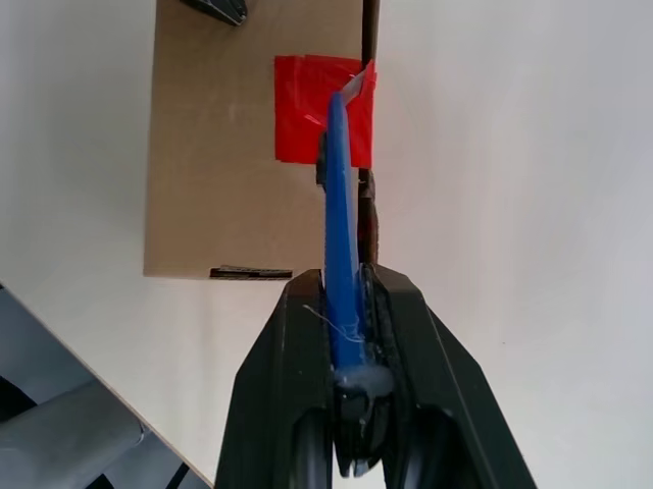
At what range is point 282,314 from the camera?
70 millimetres

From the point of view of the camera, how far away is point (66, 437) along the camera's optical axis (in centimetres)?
36.1

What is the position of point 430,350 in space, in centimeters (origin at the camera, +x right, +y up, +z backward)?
(1.7, -1.7, -6.4)

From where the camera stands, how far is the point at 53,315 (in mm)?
216

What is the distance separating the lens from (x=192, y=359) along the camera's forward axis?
221 mm

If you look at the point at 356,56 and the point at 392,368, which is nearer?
the point at 392,368

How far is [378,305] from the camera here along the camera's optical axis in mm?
73

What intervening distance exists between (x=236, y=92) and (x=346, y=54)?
0.151ft

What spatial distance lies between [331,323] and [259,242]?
0.302ft

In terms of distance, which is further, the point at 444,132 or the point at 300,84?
the point at 444,132

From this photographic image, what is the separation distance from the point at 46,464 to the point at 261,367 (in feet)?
1.268

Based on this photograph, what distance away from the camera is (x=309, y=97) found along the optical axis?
0.513 ft

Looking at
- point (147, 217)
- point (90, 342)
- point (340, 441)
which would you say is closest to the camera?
point (340, 441)

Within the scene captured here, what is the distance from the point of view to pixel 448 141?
8.81 inches

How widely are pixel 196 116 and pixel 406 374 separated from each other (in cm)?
13.3

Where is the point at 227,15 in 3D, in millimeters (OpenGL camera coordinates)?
(-35, 87, -151)

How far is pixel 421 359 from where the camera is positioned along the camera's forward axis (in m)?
0.062

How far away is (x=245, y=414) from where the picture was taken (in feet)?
0.188

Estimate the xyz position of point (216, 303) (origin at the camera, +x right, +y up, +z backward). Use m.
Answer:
(-0.056, -0.032, -0.219)

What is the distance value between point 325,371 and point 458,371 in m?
0.021

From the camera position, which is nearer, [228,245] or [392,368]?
[392,368]

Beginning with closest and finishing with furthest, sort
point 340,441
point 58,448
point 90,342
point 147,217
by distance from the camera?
point 340,441, point 147,217, point 90,342, point 58,448
